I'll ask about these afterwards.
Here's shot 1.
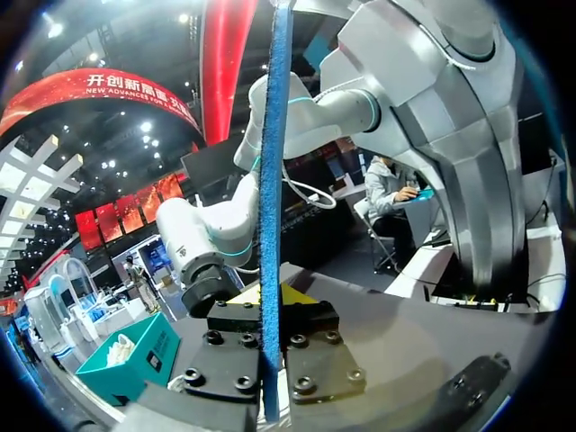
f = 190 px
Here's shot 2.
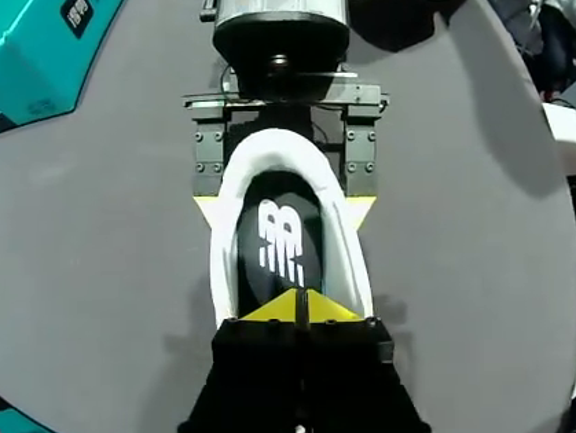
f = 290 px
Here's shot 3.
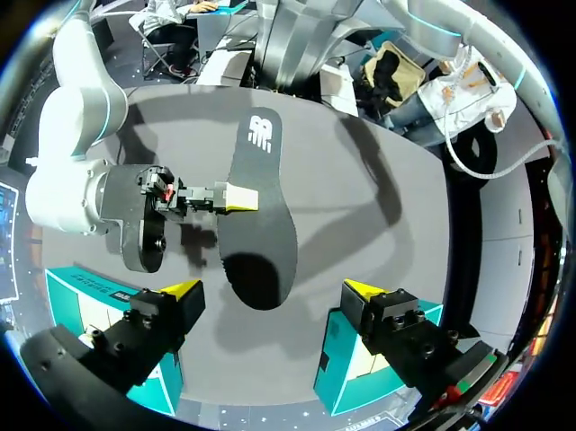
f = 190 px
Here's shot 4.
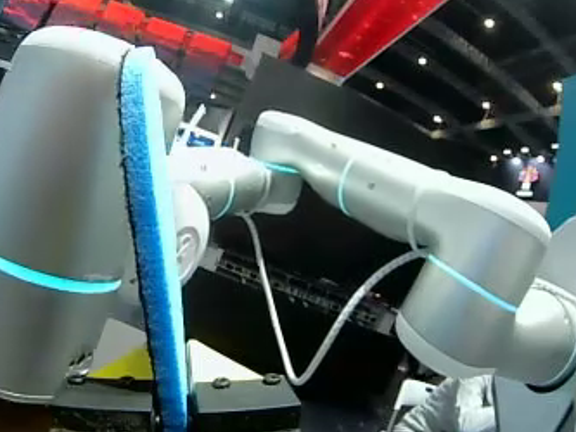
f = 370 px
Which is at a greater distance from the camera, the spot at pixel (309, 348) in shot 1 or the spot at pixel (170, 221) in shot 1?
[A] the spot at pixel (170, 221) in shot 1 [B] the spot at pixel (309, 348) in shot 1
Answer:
A
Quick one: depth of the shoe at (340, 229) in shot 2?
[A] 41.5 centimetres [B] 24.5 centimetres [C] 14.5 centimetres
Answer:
C
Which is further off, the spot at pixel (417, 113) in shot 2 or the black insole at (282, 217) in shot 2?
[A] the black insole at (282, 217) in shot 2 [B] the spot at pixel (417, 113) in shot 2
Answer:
B
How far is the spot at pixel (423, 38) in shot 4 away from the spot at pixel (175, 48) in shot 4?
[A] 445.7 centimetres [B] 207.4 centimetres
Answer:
A
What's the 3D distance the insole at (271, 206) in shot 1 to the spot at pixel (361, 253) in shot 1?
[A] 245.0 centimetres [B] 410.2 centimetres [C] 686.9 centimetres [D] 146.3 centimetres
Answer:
A
